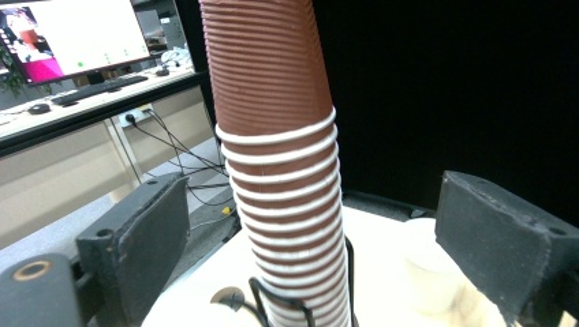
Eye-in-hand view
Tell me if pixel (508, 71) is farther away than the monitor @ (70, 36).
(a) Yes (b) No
(b) No
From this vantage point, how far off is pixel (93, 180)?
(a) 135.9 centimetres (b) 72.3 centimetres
(a) 135.9 centimetres
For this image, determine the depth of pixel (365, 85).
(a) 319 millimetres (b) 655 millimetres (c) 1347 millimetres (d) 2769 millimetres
(b) 655 millimetres
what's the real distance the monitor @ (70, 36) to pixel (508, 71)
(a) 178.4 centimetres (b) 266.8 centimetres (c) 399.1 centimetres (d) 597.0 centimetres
(a) 178.4 centimetres
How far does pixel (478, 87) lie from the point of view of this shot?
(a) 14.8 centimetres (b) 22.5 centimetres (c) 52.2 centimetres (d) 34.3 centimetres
(c) 52.2 centimetres
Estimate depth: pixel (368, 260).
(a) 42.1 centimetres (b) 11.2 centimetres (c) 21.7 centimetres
(a) 42.1 centimetres
